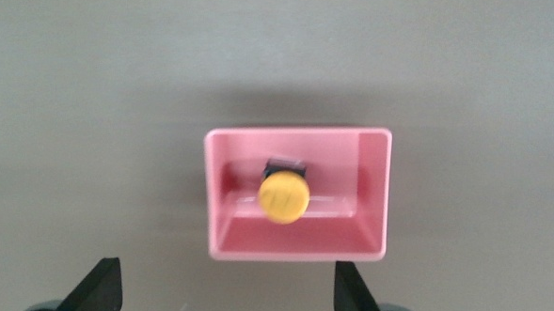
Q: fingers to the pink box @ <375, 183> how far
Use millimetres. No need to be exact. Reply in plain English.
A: The distance separating the pink box @ <375, 183> from the fingertips is 187 millimeters.
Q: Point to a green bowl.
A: I don't see the green bowl anywhere in the frame.
